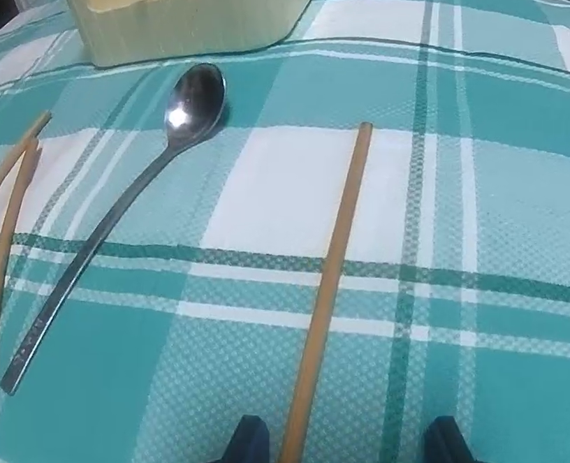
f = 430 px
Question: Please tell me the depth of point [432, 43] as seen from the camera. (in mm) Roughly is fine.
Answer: 247 millimeters

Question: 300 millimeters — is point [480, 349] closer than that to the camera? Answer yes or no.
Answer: yes

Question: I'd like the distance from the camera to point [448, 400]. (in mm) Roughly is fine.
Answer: 115 millimeters

